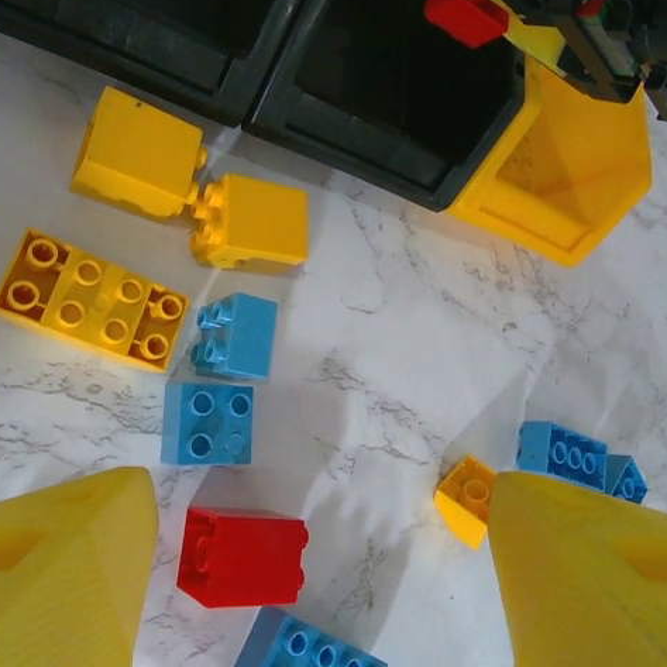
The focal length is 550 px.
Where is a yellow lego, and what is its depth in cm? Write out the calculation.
Position in the image: (61, 292)
Endpoints: (75, 343), (110, 264)
Size in the image = sqrt((110 - 75)^2 + (343 - 264)^2) = 86 px
Physical size ≈ 3.1 cm
Distance = focal length * physical size / size in the image = 550 * 3.1 / 86 = 19.8 cm
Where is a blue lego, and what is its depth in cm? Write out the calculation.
Position in the image: (237, 325)
Endpoints: (229, 377), (238, 294)
Size in the image = sqrt((238 - 229)^2 + (377 - 294)^2) = 83 px
Physical size ≈ 3.3 cm
Distance = focal length * physical size / size in the image = 550 * 3.3 / 83 = 21.9 cm
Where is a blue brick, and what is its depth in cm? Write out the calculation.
Position in the image: (209, 416)
Endpoints: (164, 422), (251, 427)
Size in the image = sqrt((251 - 164)^2 + (427 - 422)^2) = 87 px
Physical size ≈ 3.5 cm
Distance = focal length * physical size / size in the image = 550 * 3.5 / 87 = 22.1 cm
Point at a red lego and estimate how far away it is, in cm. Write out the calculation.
Position in the image: (240, 560)
Endpoints: (180, 556), (299, 562)
Size in the image = sqrt((299 - 180)^2 + (562 - 556)^2) = 119 px
Physical size ≈ 4.8 cm
Distance = focal length * physical size / size in the image = 550 * 4.8 / 119 = 22.2 cm
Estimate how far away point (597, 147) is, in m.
0.36
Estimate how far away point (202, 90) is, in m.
0.22
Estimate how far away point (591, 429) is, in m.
0.40
